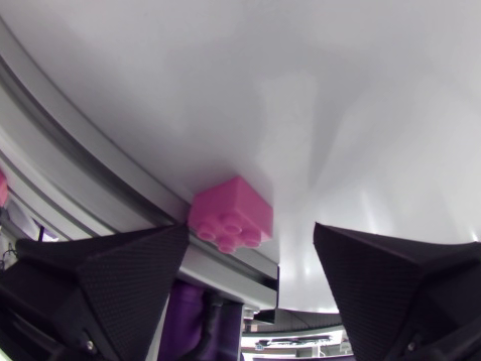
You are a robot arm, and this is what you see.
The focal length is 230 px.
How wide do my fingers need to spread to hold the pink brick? Somewhere near 3.9 cm.
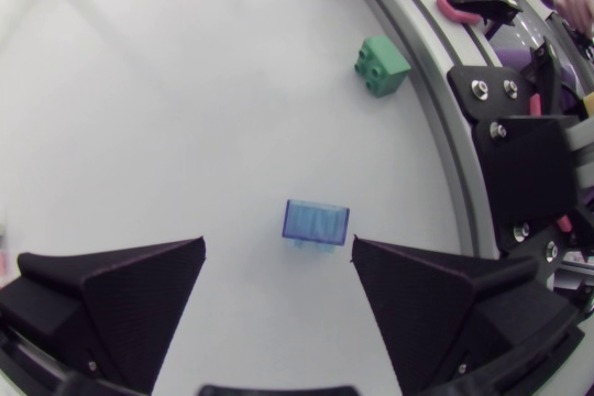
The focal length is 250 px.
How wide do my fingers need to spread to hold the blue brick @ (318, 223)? Somewhere near 1.9 cm.
